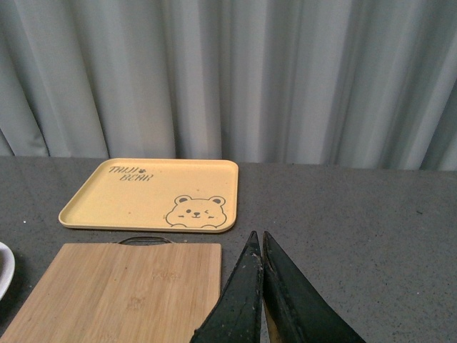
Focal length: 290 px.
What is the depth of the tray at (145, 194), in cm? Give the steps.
Actual size ≈ 31.4 cm
Edges: (77, 192), (236, 197)
Apparent size = sqrt((236 - 77)^2 + (197 - 192)^2) = 159 px
Depth = focal length * actual size / apparent size = 290 * 31.4 / 159 = 57.3 cm
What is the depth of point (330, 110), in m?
0.605
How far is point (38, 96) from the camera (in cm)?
62.7
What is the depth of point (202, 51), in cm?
55.3
